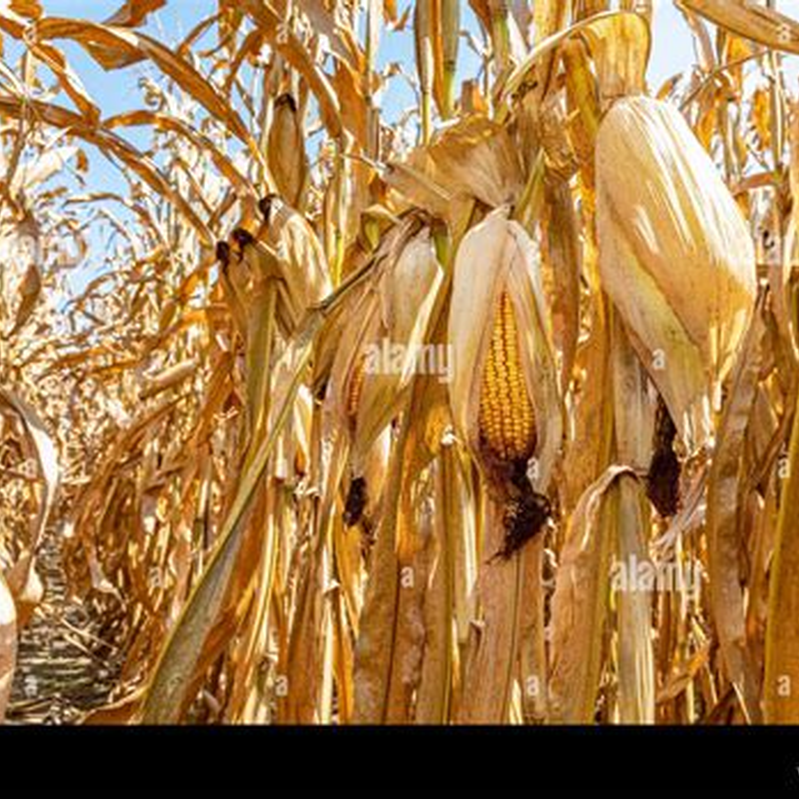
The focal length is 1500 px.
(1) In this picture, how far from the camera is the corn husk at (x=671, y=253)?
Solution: 106.1 centimeters
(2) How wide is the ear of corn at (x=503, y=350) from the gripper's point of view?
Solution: 7.5 centimeters
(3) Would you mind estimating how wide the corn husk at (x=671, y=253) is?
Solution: 10.7 centimeters
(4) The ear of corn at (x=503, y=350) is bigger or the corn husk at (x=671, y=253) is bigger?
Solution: The corn husk
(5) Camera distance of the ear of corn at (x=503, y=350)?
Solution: 118.3 centimeters
